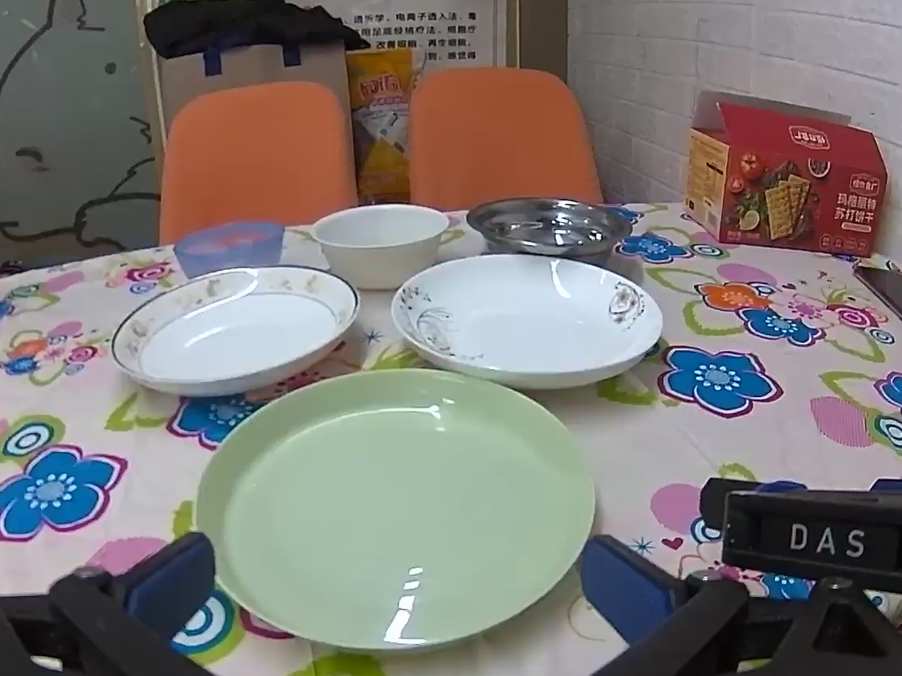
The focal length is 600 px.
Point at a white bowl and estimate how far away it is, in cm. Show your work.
Pixel: (519, 320)
Endpoints: (393, 322), (662, 322)
Apparent size = 662 - 393 = 269 px
Physical size ≈ 17.5 cm
Depth = focal length × physical size / apparent size = 600 × 17.5 / 269 = 39.0 cm
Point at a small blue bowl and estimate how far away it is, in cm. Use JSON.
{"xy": [244, 252], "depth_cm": 46.6}
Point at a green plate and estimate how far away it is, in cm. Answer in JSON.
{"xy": [390, 507], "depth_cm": 27.4}
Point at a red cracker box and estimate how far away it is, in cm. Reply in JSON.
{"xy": [777, 172], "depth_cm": 51.7}
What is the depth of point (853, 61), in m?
0.505
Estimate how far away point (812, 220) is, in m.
0.538
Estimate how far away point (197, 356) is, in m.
0.401
